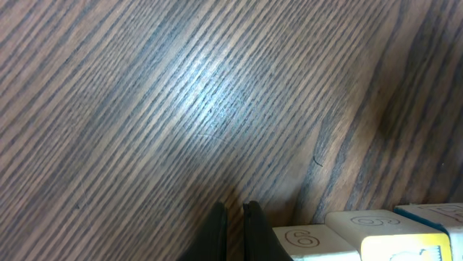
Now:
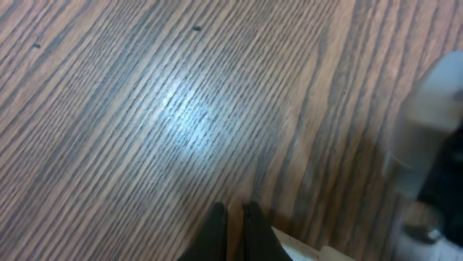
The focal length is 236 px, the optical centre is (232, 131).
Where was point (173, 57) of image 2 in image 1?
[236, 5]
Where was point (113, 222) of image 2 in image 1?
[165, 176]
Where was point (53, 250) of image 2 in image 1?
[104, 197]
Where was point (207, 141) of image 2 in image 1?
[269, 99]
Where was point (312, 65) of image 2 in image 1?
[390, 25]
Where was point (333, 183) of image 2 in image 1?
[402, 157]
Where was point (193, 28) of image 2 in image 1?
out of view
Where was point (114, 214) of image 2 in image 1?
[166, 168]
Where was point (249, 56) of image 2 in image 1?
[320, 10]
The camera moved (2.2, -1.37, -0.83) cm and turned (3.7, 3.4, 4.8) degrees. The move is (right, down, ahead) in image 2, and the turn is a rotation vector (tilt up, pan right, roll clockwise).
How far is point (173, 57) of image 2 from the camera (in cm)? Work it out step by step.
Same point in image 1: (236, 5)
Lens distortion: small
Corrected for the turn = (236, 5) rotated by (-3.7, -3.4, -4.8) degrees = (212, 24)
Shift in x = 212 − 173 = 39 px
Pixels from centre = 212 − 232 = -20 px
Depth = (focal length × move right − pixels from centre × move ahead) ÷ shift = (236 × 2.2 − (-20) × (-0.83)) ÷ 39 = (519.2 − 16.6) ÷ 39 = 502.6 ÷ 39 = 12.9 cm
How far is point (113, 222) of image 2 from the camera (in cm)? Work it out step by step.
Same point in image 1: (165, 176)
Lens distortion: small
Corrected for the turn = (165, 176) rotated by (-3.7, -3.4, -4.8) degrees = (153, 199)
Shift in x = 153 − 113 = 40 px
Pixels from centre = 153 − 232 = -79 px
Depth = (focal length × move right − pixels from centre × move ahead) ÷ shift = (236 × 2.2 − (-79) × (-0.83)) ÷ 40 = (519.2 − 65.57) ÷ 40 = 453.63 ÷ 40 = 11.3 cm
